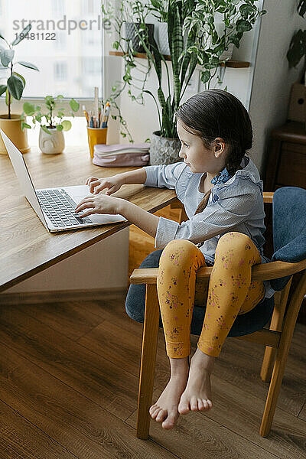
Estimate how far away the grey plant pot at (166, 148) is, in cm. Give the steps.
Opposite edges: (158, 130), (158, 165)
Actual size ≈ 13.3 cm
Size in pixels = 165 - 130 = 35 px
Focal length ≈ 460 px
Depth = focal length * actual size / size in pixels = 460 * 13.3 / 35 = 174.8 cm
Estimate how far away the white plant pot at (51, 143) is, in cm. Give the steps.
Opposite edges: (51, 128), (51, 155)
Actual size ≈ 11.5 cm
Size in pixels = 155 - 128 = 27 px
Depth = focal length * actual size / size in pixels = 460 * 11.5 / 27 = 195.9 cm
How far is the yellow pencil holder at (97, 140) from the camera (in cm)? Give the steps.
Opposite edges: (92, 128), (92, 159)
Actual size ≈ 12.9 cm
Size in pixels = 159 - 128 = 31 px
Depth = focal length * actual size / size in pixels = 460 * 12.9 / 31 = 191.4 cm
